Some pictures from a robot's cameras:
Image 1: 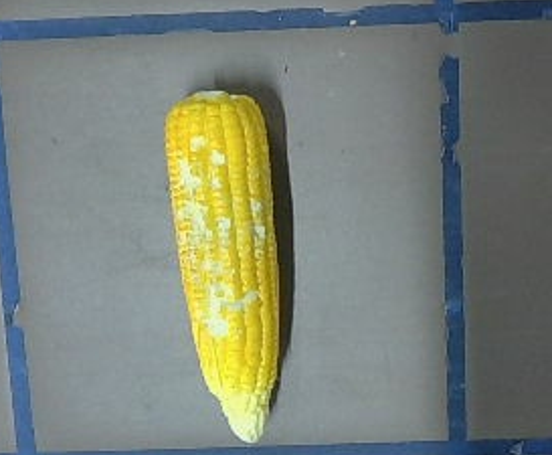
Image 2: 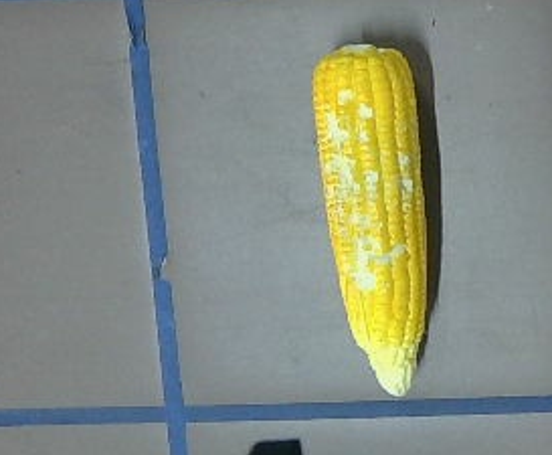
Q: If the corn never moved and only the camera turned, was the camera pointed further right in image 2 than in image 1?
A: No
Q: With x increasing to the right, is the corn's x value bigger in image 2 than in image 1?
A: Yes
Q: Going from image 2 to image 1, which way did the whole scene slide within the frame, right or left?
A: Left
